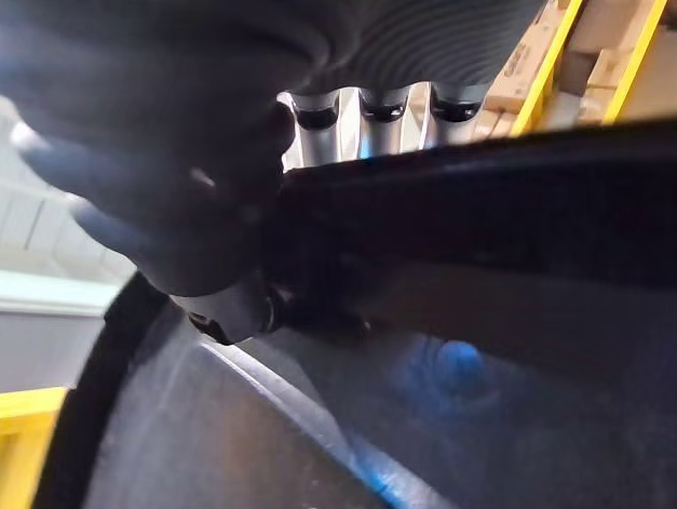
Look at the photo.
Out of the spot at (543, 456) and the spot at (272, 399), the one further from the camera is the spot at (272, 399).
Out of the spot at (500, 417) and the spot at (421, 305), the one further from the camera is the spot at (421, 305).
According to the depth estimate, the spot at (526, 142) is 2.8 inches from the camera.
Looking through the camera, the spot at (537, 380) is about 3.2 inches away.
